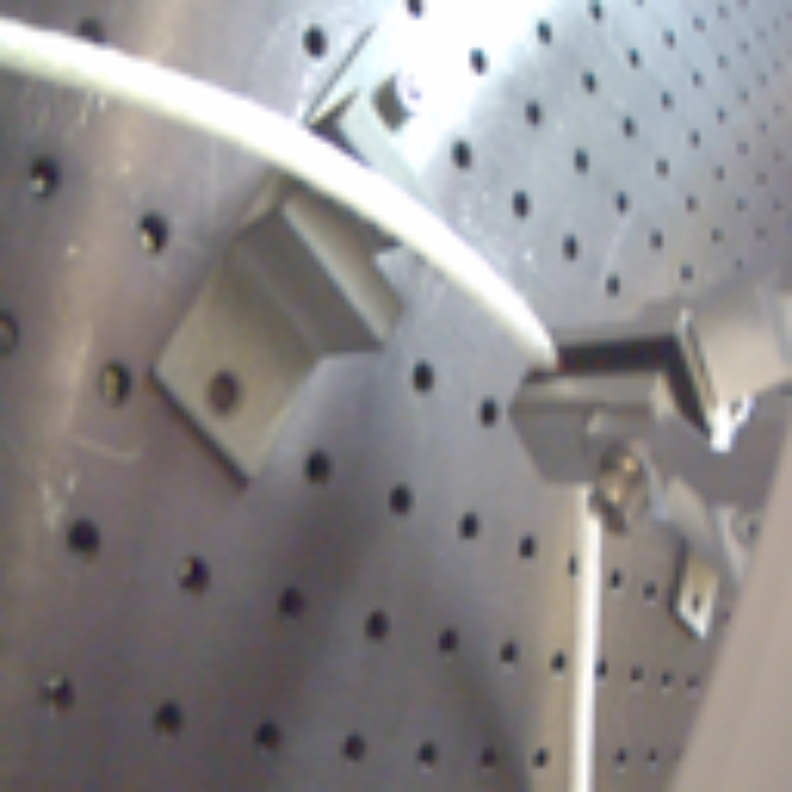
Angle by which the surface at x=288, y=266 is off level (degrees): 90
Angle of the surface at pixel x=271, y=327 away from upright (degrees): 88
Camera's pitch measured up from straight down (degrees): 36
